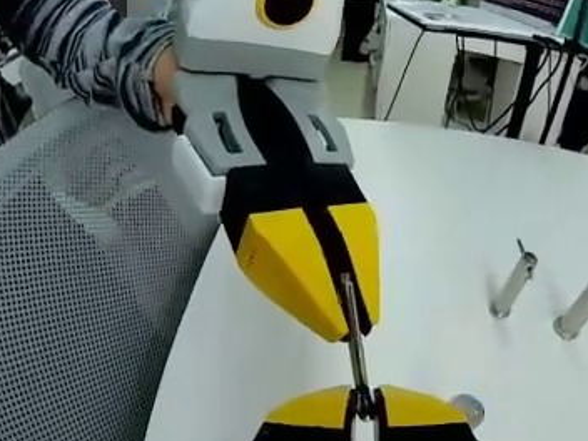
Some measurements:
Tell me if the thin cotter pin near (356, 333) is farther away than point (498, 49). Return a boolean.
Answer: false
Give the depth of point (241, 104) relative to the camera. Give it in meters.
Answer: 0.154m
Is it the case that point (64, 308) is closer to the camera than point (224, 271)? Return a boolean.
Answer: true
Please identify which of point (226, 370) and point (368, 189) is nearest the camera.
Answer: point (226, 370)
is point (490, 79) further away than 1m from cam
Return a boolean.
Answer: true
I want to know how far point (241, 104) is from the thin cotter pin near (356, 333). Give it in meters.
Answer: 0.109m
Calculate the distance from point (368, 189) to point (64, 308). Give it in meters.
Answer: 0.311m
